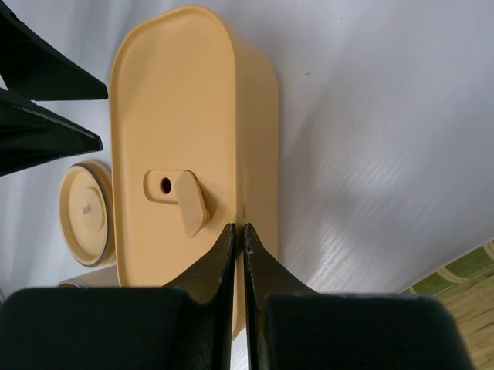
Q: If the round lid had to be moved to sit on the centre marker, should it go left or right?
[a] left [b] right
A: [b] right
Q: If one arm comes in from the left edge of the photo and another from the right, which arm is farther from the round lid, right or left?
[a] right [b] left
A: [a] right
